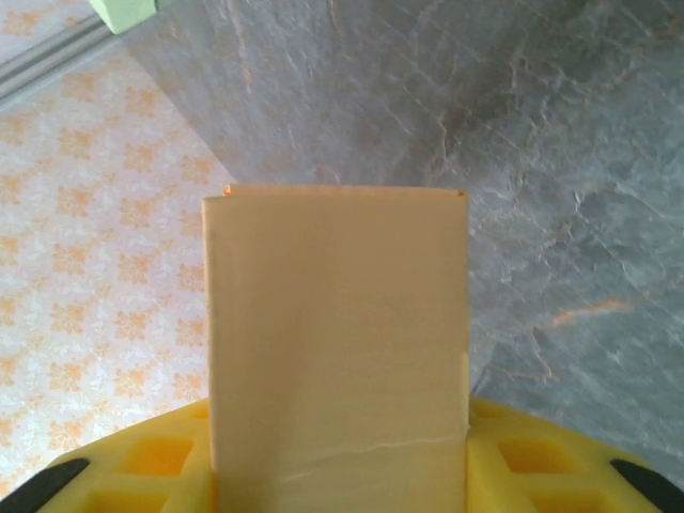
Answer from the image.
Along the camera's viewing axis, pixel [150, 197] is 70.4 centimeters out.
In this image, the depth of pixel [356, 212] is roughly 6.3 centimeters.
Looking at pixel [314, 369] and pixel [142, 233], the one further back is pixel [142, 233].
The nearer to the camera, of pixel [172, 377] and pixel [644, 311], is pixel [644, 311].
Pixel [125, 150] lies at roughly 69.3 centimeters from the camera.
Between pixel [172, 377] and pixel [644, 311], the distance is 71.6 centimeters.
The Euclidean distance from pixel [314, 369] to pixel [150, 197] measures 72.8 centimeters.
